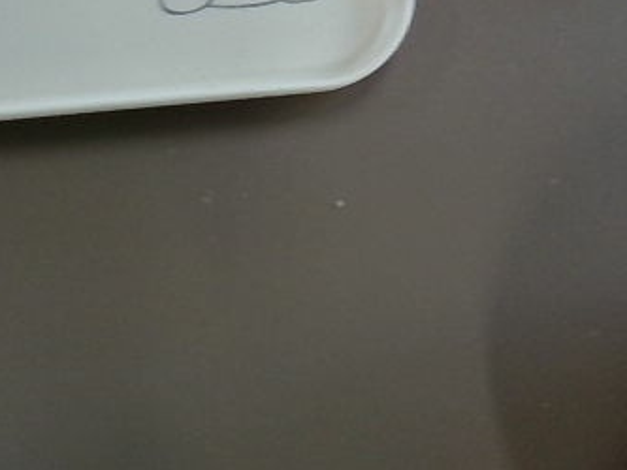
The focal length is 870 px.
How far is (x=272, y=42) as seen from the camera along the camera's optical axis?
30.9 centimetres

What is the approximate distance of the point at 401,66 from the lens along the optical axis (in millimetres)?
313

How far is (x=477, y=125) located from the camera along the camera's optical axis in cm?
31.3

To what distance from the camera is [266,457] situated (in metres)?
0.300

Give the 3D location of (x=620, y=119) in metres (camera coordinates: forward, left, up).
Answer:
(0.316, -0.108, 0.041)

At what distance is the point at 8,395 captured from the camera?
0.296 metres

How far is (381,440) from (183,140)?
12.4 cm

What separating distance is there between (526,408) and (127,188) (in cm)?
15.7

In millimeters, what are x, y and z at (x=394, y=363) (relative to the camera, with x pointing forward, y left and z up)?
(305, -27, -44)

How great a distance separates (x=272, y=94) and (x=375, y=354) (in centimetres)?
9.7

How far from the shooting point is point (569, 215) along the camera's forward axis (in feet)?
1.024

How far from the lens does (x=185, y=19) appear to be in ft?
1.012

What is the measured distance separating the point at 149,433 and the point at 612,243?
0.566ft

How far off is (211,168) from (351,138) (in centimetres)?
5.1

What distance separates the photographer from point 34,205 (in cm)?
30.2

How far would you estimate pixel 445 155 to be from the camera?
31.1 centimetres

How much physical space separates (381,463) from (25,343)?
0.129 m

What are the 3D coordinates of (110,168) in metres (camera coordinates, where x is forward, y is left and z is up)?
(0.304, 0.072, 0.024)
